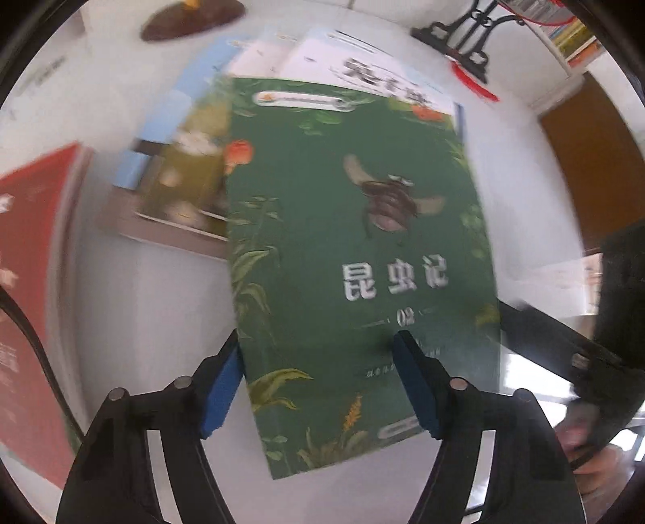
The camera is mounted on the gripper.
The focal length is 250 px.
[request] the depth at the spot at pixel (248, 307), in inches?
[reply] roughly 3.9 in
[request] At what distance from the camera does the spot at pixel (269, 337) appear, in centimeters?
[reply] roughly 9.9 cm
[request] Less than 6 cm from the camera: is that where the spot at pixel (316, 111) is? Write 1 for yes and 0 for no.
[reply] 0
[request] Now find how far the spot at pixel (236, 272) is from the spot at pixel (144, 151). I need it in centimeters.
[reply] roughly 10.9 cm
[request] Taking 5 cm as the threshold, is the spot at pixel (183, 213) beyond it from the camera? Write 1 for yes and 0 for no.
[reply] 1
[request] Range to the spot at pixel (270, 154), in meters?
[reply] roughly 0.110 m
